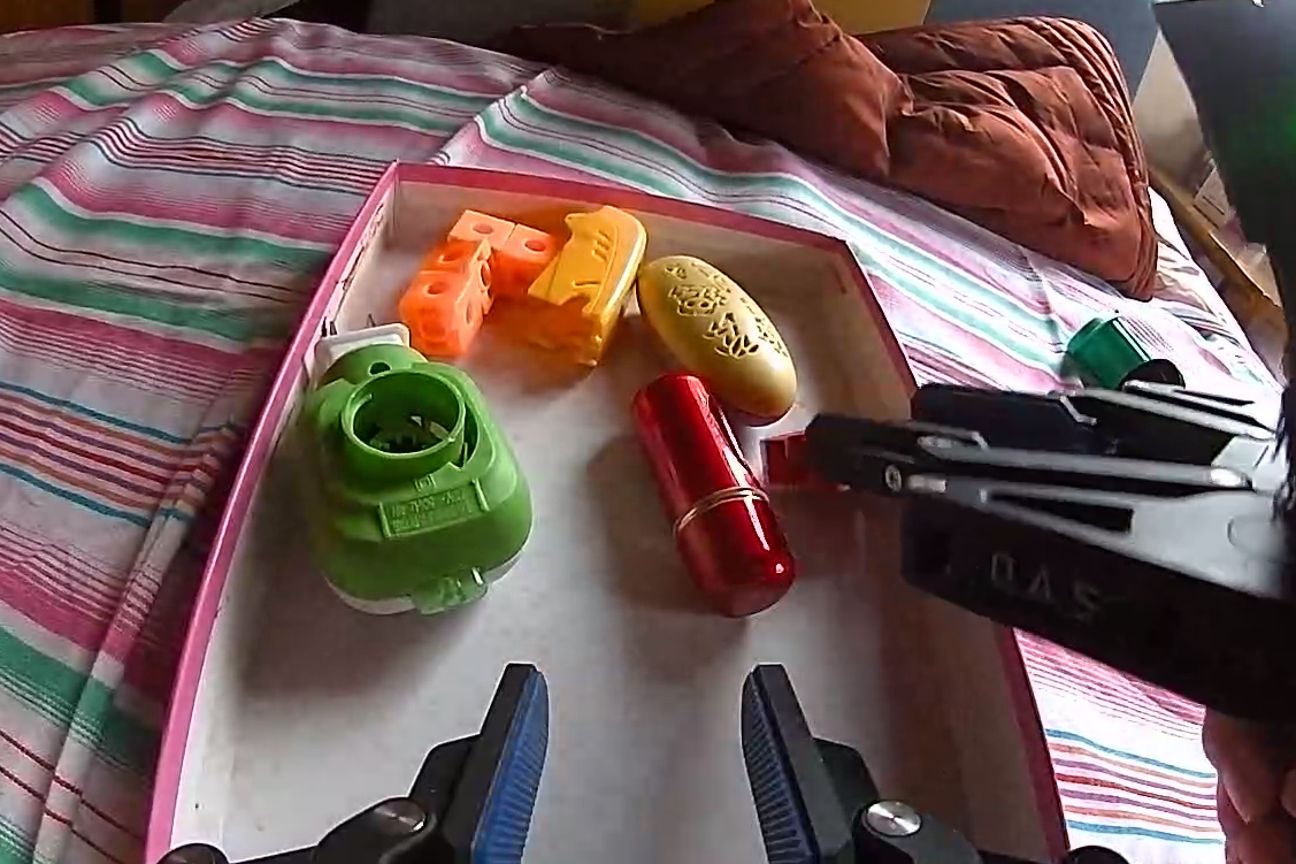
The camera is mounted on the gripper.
**I'm about to grab the red cylinder at 726,528. How wide is it? No need to be exact.**
around 24 mm

